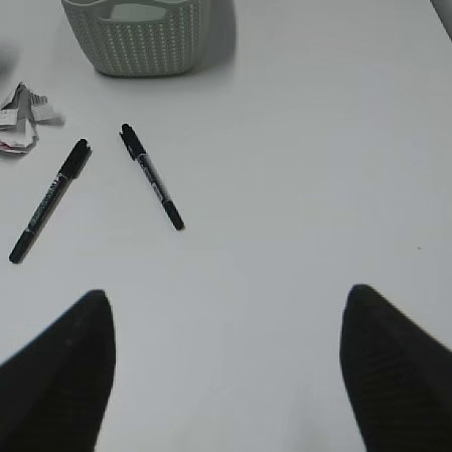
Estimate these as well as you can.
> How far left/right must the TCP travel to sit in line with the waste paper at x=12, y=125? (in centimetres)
19.7 cm left
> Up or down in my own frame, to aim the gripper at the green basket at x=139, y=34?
Up
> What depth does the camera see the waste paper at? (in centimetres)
Around 46.3 cm
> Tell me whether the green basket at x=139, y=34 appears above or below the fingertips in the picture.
Above
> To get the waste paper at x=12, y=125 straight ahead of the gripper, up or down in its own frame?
Down
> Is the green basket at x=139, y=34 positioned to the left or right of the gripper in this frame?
Left
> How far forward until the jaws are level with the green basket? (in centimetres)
Around 41.6 cm
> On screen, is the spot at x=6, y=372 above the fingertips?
No
